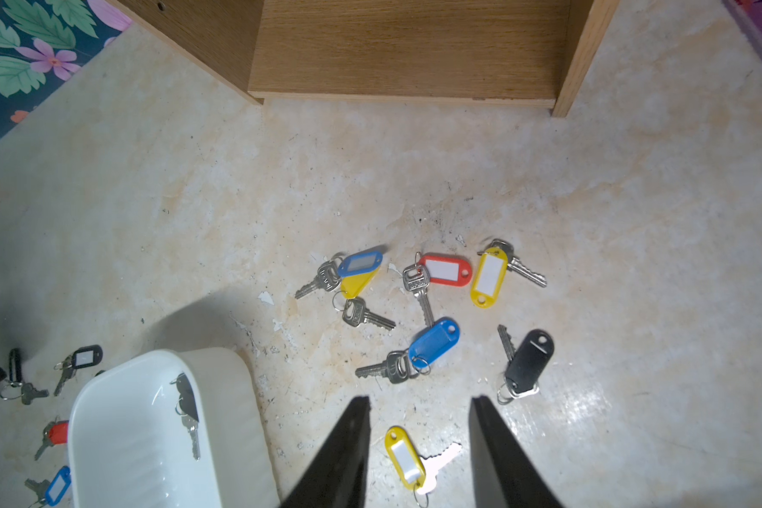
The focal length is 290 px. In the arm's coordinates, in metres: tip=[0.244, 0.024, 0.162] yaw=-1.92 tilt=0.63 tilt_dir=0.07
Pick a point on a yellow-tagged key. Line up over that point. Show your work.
Yellow-tagged key: pixel (404, 458)
Going straight down, the gripper lands at: (461, 336)
Offset right in the image: about -0.050 m
Offset up in the image: about -0.098 m
Image right, in the arm's axes = (cos(yaw), sin(yaw)) = (cos(-1.92), sin(-1.92)) = (-0.342, -0.940)
Image up, in the arm's axes = (-sin(yaw), cos(yaw)) = (0.940, -0.342)
Move = offset right * image right + offset up * image up = -0.050 * (-0.342, -0.940) + (-0.098) * (0.940, -0.342) = (-0.075, 0.081) m
Target = tip + move = (0.244, 0.024) + (-0.075, 0.081) = (0.169, 0.105) m
Length of the move = sqrt((-0.075)^2 + 0.081^2) = 0.110 m
Lined up before moving (within 0.02 m)? 0.110 >= 0.02, so no
